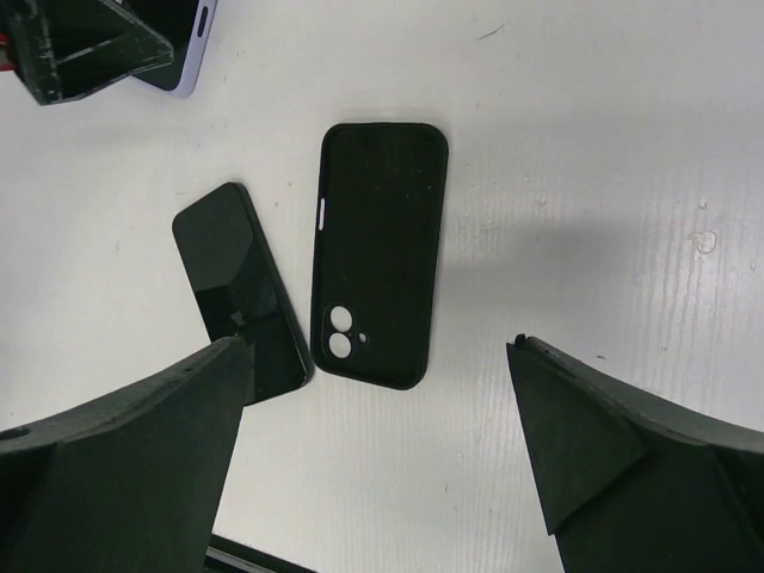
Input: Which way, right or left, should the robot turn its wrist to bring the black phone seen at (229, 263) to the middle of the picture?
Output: Left
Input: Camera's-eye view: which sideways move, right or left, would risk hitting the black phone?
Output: Left
